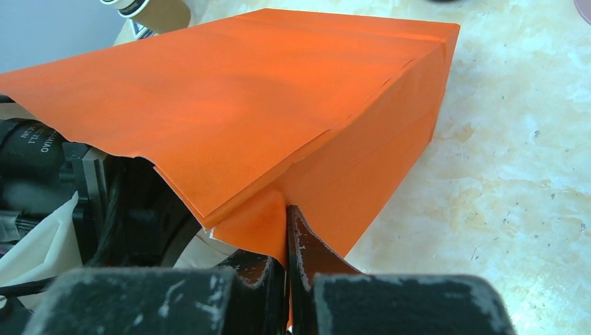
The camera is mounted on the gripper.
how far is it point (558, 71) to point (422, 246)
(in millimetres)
200

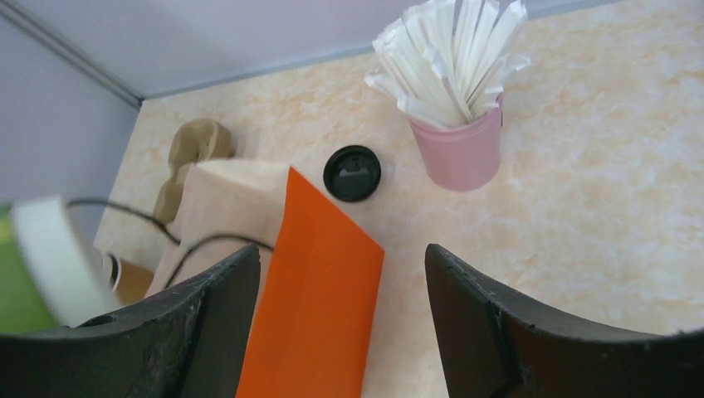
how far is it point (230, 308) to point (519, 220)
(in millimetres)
444

